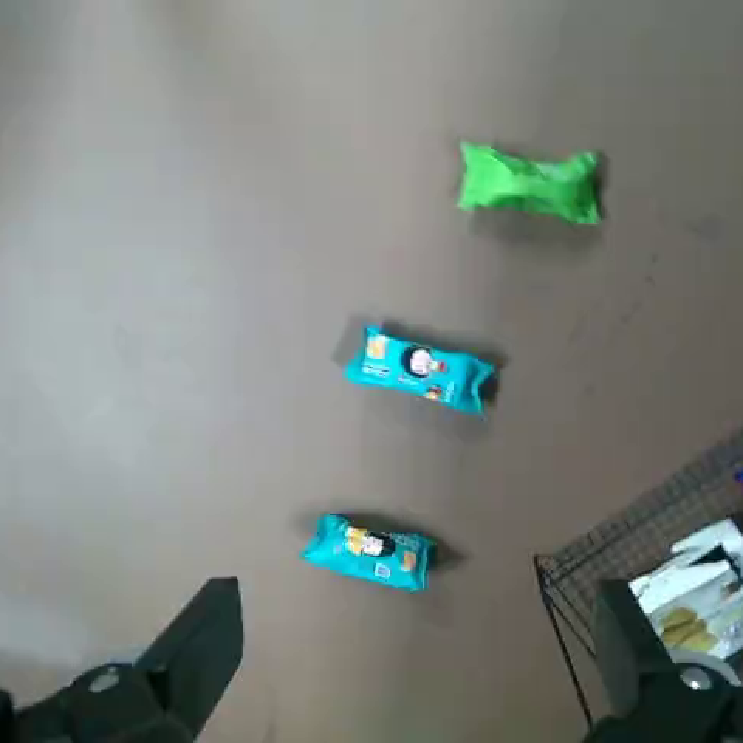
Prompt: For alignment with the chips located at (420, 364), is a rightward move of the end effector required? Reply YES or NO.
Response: NO

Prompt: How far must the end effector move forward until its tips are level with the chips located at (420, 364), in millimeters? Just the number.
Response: 392

